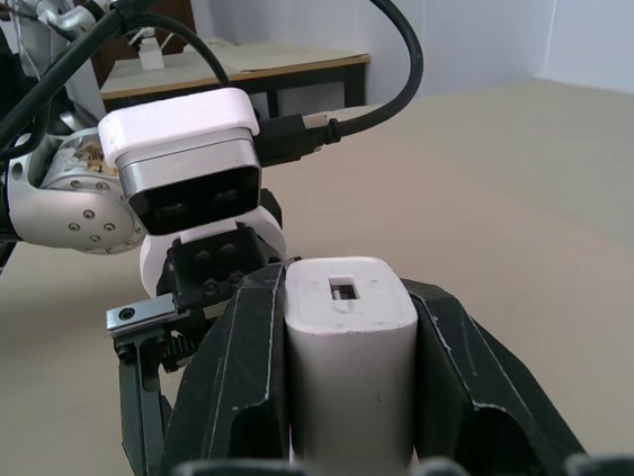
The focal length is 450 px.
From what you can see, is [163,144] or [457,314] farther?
[163,144]

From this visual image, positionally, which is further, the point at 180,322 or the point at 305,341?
the point at 180,322

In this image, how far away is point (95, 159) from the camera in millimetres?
234

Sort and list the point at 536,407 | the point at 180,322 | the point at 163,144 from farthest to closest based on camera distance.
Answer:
the point at 180,322, the point at 163,144, the point at 536,407

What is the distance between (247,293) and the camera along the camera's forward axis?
0.08m

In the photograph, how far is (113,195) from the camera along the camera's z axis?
22.6cm

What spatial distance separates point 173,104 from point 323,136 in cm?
5.6

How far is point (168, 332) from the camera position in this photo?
16.4cm

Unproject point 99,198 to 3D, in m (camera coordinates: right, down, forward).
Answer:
(-0.111, -0.020, 0.224)

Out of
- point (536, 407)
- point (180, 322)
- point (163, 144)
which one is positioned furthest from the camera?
point (180, 322)

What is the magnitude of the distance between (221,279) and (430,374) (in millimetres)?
110

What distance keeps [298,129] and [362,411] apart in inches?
4.31

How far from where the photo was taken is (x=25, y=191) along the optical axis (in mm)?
221

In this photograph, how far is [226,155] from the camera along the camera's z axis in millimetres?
134

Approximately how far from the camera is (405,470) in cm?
7.8

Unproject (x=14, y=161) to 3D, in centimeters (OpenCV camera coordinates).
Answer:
(-15.6, -3.9, 22.2)

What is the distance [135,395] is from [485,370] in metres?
0.12

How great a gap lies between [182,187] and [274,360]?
0.09m

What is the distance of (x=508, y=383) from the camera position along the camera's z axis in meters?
0.06

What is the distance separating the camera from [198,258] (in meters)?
0.17

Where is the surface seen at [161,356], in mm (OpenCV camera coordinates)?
(-58, 44, 164)

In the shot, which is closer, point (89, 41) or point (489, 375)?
point (489, 375)

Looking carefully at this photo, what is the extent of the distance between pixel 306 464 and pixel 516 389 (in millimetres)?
38
